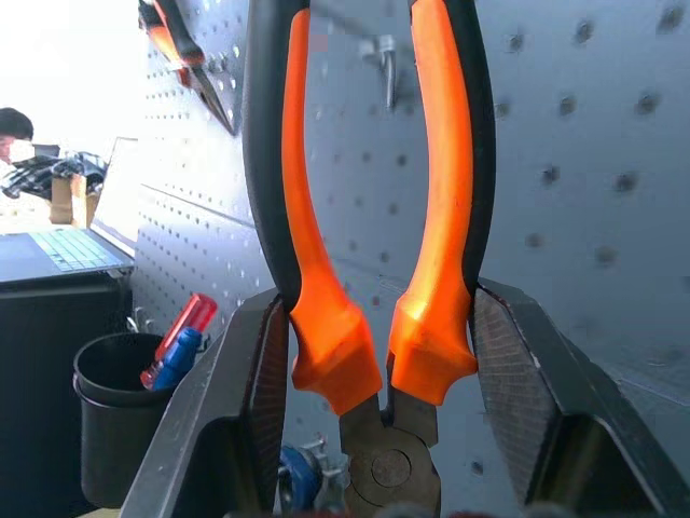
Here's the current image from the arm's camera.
depth at the surface at x=488, y=479: 16 cm
estimated depth of the surface at x=274, y=127: 8 cm
depth to the surface at x=400, y=459: 10 cm
Distance (the surface at x=246, y=233, the surface at x=264, y=440): 26 cm
